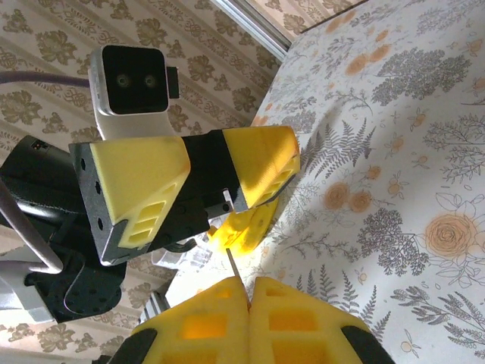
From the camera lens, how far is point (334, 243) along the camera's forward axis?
0.361 m

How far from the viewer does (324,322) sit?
0.065m

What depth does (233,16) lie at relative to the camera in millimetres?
749

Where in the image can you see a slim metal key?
(232, 265)

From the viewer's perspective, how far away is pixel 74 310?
0.253m

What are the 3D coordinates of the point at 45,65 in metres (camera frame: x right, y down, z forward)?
(-0.402, -0.234, 0.591)

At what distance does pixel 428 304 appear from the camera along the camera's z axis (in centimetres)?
25.2

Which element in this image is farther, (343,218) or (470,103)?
(343,218)

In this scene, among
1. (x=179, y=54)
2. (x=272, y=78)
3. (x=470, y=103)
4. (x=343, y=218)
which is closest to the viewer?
(x=470, y=103)

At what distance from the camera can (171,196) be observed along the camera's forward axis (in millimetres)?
123

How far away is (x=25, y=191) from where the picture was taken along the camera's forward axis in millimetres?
205

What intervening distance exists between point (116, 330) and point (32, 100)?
55.1 cm

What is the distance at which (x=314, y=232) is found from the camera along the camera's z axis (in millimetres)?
396

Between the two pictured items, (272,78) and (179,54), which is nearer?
(179,54)

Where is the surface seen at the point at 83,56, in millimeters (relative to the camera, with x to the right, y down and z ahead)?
(-340, -263, 618)

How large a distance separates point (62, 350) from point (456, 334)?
0.771 m

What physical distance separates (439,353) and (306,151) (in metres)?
0.323

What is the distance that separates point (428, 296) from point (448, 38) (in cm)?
30.9
